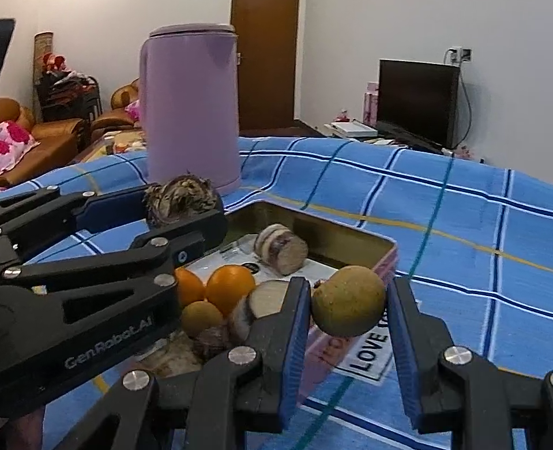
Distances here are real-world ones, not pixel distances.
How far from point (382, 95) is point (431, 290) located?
2184mm

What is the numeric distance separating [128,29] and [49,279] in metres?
4.57

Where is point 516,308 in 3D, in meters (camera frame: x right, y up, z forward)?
(0.193, -0.074, 0.236)

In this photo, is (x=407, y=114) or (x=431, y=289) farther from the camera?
(x=407, y=114)

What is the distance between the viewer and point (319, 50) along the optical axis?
11.697 feet

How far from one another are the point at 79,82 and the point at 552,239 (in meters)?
4.19

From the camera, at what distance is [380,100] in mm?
2194

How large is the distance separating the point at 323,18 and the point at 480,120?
101.47 inches

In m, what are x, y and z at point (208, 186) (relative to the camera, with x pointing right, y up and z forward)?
(-0.037, 0.020, 0.189)

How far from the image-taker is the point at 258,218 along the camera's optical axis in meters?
0.35

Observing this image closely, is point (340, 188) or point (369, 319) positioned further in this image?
point (340, 188)

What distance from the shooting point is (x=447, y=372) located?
7.0 centimetres

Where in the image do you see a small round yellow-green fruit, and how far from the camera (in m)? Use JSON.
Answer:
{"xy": [349, 299], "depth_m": 0.113}

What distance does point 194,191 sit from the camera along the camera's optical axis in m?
0.18

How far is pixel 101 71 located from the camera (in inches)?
146.06

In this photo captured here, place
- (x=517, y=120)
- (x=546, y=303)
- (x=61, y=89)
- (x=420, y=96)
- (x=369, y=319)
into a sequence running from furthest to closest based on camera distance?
(x=61, y=89)
(x=420, y=96)
(x=517, y=120)
(x=546, y=303)
(x=369, y=319)

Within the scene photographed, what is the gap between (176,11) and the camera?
364.2 centimetres

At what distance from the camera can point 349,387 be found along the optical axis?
7.79 inches
